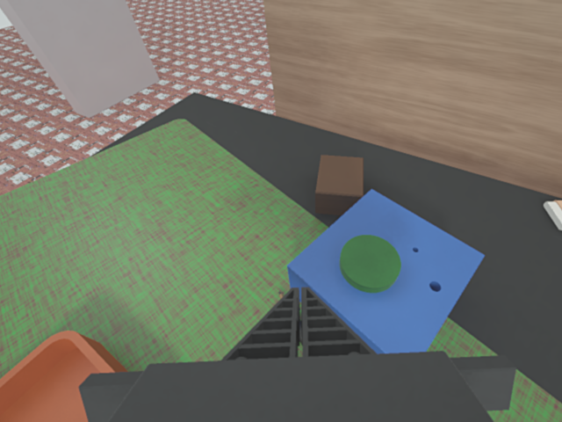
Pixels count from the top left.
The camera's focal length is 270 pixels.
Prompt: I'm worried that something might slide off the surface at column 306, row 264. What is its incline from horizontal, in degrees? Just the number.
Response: 0

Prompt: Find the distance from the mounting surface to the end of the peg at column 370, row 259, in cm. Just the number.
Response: 0.8

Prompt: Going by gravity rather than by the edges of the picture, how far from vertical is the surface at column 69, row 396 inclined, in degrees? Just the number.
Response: 90

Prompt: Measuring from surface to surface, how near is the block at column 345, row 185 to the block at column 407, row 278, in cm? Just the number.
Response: 0.7

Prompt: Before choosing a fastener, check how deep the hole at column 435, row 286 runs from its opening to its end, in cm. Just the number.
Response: 0.8

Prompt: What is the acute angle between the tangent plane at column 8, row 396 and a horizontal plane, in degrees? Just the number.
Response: 90

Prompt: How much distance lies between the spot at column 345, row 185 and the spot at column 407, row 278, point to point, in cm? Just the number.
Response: 11.2

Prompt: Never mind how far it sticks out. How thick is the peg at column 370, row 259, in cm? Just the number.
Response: 4.1

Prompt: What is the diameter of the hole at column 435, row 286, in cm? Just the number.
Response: 0.7

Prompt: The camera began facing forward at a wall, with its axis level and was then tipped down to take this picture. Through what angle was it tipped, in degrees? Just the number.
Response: 50

